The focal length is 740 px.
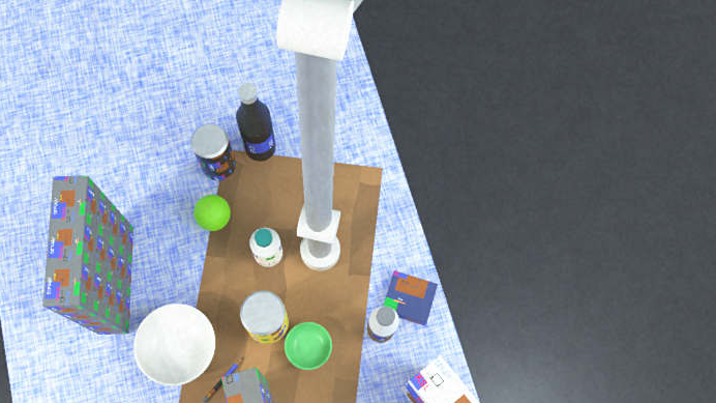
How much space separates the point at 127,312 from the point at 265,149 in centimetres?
38.2

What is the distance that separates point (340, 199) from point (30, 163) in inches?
23.45

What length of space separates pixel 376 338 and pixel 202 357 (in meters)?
0.305

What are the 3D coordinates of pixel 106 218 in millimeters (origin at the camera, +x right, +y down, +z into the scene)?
(-408, 27, 1190)

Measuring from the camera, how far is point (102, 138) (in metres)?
1.418

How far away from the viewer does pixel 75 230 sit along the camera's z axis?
1076mm

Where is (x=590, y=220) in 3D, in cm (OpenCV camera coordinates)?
(63.5, 5.1, 206.3)

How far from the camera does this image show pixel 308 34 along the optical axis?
66.0 cm

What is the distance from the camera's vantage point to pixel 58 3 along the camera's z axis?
1.509 metres

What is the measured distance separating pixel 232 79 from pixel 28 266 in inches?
20.53

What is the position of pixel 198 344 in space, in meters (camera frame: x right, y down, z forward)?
(-0.281, 0.251, 1.294)

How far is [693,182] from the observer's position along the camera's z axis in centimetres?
210.8

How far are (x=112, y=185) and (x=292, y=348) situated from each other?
1.511ft

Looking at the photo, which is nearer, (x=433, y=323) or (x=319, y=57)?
(x=319, y=57)

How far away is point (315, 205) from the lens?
41.63 inches

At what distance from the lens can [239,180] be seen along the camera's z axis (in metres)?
1.399

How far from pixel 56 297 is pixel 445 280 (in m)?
1.162

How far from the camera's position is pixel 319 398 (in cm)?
127.7

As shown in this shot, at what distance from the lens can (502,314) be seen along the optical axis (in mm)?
1971
